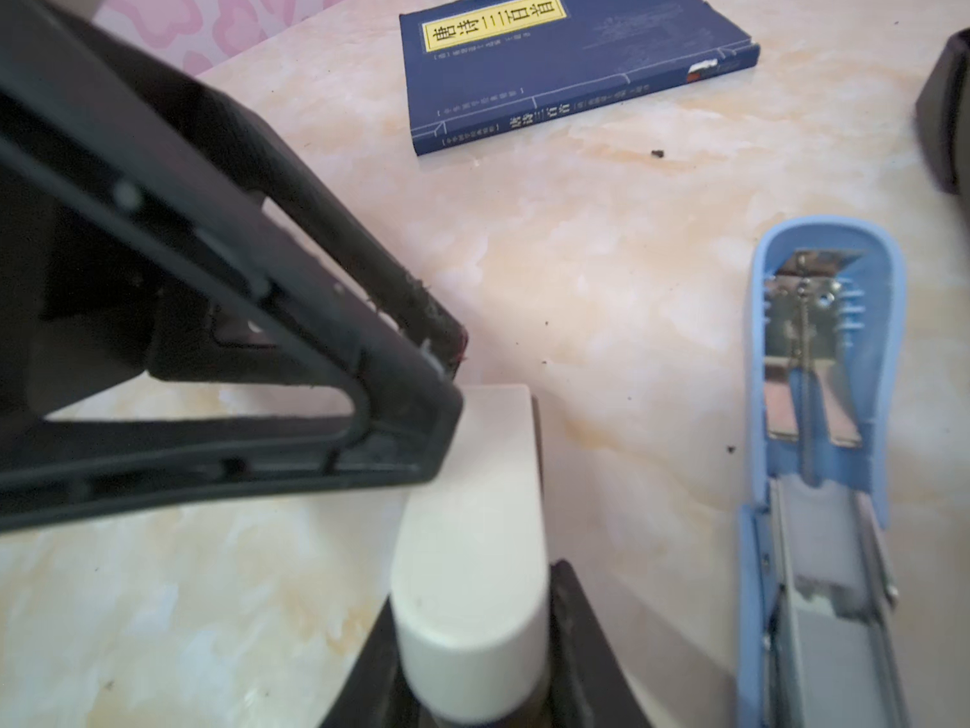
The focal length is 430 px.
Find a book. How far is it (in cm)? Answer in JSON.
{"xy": [600, 32], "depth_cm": 25.7}
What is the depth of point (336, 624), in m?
0.105
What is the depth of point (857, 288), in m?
0.094
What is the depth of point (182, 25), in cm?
47.1
